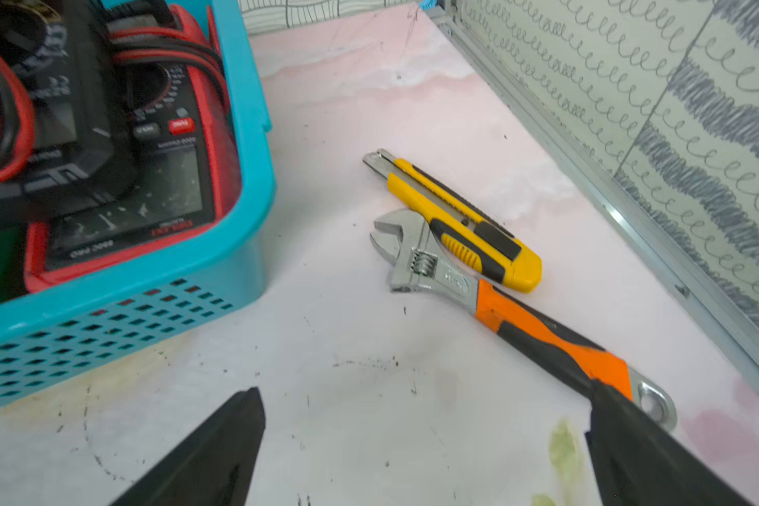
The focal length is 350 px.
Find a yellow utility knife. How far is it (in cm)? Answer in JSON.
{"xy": [477, 239], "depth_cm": 23.7}
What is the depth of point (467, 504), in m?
0.170
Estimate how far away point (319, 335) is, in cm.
21.6
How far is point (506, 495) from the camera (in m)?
0.173
